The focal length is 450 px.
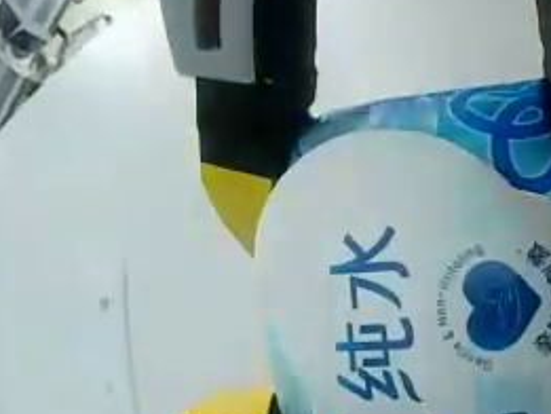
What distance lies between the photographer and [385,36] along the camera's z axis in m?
0.353

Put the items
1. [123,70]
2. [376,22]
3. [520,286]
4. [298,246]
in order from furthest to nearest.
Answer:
1. [123,70]
2. [376,22]
3. [298,246]
4. [520,286]

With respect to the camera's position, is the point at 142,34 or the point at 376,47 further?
the point at 142,34

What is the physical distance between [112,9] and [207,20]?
3123mm

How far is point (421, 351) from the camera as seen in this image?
75mm

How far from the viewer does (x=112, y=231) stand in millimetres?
460

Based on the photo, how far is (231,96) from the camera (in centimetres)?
9.7

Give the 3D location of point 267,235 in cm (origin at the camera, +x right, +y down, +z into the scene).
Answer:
(-0.2, 0.6, 10.0)

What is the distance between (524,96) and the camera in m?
0.085

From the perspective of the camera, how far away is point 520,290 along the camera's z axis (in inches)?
2.74

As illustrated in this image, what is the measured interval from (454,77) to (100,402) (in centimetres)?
43.7

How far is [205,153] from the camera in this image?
10.8 centimetres

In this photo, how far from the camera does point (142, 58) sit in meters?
0.572

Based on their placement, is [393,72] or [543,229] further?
[393,72]

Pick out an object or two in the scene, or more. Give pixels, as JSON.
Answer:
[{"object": "desk", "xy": [62, 334]}]

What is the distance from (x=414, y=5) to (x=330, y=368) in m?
0.355

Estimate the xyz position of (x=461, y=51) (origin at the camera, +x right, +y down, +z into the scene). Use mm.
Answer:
(137, -121, 308)

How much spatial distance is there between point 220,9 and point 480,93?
0.197 feet
